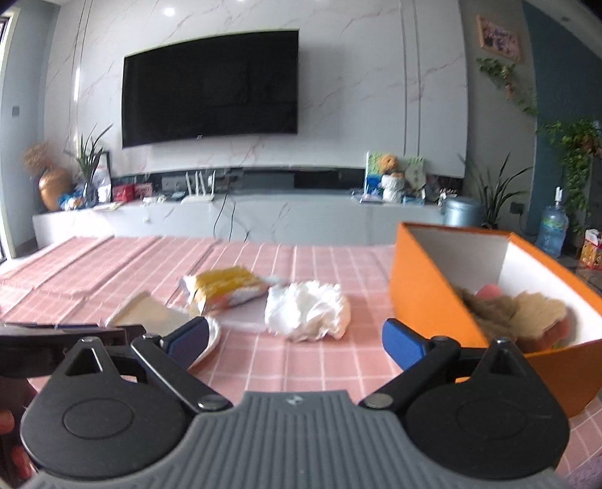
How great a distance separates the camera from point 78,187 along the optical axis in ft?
5.670

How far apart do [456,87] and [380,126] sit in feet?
2.223

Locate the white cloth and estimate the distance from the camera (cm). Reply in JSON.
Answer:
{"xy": [307, 310], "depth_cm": 34.4}

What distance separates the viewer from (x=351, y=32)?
4.511ft

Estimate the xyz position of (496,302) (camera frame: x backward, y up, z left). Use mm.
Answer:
(-282, -60, -248)

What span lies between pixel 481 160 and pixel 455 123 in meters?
0.345

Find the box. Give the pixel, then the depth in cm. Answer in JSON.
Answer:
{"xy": [425, 293], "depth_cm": 26.1}

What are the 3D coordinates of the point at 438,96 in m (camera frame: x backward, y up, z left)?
(-1.500, 1.057, -0.953)

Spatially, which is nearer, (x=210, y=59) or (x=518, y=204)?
(x=210, y=59)

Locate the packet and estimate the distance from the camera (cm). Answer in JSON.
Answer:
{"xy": [222, 288], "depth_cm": 37.9}

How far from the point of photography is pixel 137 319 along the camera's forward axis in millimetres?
317

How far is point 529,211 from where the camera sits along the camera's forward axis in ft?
5.755

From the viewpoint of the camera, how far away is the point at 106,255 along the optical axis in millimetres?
572

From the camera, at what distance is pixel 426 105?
5.031ft

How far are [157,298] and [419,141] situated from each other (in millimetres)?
1793

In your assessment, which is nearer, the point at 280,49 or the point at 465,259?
the point at 465,259

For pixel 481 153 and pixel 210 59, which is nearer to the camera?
pixel 210 59

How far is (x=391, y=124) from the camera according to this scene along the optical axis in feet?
5.259

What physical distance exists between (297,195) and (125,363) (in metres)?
1.663

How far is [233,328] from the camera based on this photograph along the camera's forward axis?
35.0 cm

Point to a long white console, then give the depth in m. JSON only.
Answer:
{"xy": [263, 218], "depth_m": 1.602}

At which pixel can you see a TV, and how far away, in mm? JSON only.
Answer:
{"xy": [211, 88], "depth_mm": 1458}
